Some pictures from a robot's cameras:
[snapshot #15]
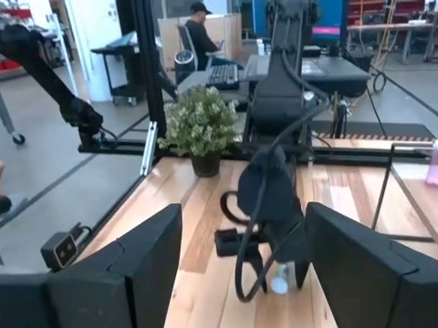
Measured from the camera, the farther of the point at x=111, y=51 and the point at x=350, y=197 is the point at x=111, y=51.
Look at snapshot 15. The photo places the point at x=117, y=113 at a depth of 4113 mm.
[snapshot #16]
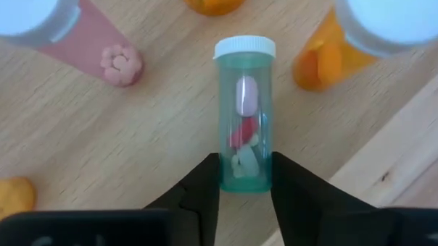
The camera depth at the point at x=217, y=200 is 90 mm.
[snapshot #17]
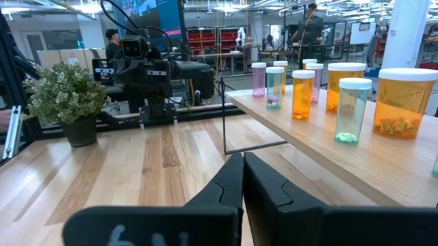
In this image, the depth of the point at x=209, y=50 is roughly 3669 mm.
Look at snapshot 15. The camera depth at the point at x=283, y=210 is 316 mm.
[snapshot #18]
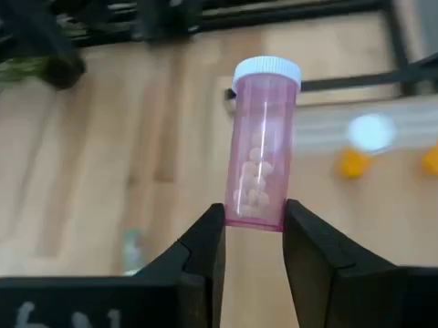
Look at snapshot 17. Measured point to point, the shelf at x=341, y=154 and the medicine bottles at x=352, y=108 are 47 mm apart.
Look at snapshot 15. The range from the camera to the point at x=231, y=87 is 1283 mm.
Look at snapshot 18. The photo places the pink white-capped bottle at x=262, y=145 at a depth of 109 mm.
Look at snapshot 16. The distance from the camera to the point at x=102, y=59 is 89 mm.
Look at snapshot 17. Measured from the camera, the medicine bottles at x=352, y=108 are 215 mm away.
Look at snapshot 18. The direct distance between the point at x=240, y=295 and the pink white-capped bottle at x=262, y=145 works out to 300 mm.
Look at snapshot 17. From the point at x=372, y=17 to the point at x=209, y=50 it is 2815 mm.
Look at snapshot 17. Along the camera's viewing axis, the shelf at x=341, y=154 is 205 mm out.
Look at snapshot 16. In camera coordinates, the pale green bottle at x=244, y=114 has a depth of 100 mm.
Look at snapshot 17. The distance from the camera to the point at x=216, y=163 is 488 mm.
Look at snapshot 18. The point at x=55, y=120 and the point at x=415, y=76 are 585 mm apart.
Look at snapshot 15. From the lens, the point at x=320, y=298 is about 423 mm away.
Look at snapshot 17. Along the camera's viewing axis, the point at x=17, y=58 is 590 mm out.
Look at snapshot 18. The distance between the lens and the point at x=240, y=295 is 358 mm.
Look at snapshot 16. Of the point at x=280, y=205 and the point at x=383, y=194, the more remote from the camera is the point at x=383, y=194.
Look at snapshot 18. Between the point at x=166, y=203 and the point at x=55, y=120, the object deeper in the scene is the point at x=55, y=120.
